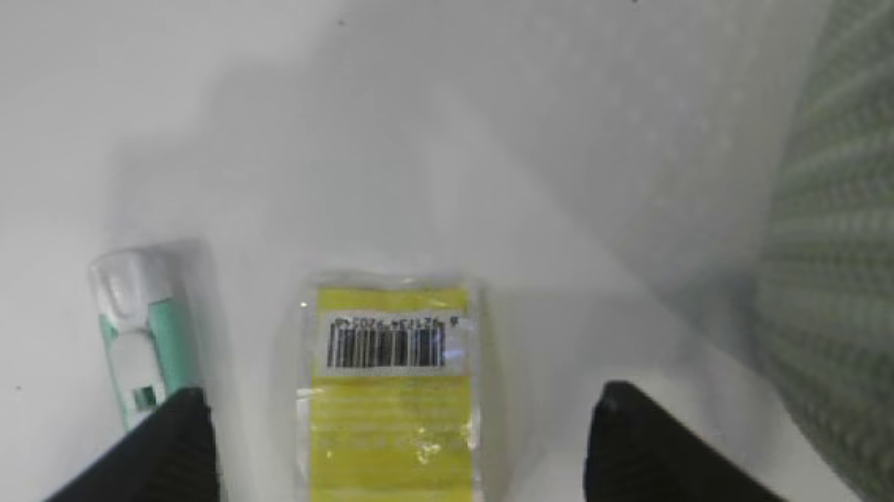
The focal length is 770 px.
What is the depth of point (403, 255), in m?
0.172
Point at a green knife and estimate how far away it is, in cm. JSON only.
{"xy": [150, 354], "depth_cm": 16.2}
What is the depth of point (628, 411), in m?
0.104
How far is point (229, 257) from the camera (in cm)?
17.4
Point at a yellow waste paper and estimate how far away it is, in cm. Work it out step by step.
Location: (392, 482)
Edge pixels: (307, 469), (472, 469)
Span in pixels = 472 − 307 = 165 px
True span ≈ 3.4 cm
Depth = focal length × true span / span in pixels = 770 × 3.4 / 165 = 15.9 cm
